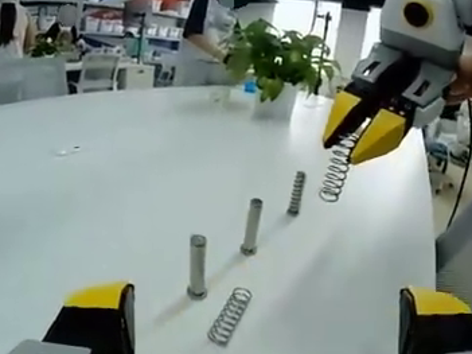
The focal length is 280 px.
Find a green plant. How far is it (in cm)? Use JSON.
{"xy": [281, 58], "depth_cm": 87.1}
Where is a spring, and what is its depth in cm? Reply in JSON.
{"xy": [221, 331], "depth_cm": 17.5}
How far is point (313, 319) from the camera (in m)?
0.202
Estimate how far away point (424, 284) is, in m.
0.251
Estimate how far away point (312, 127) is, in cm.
91.0
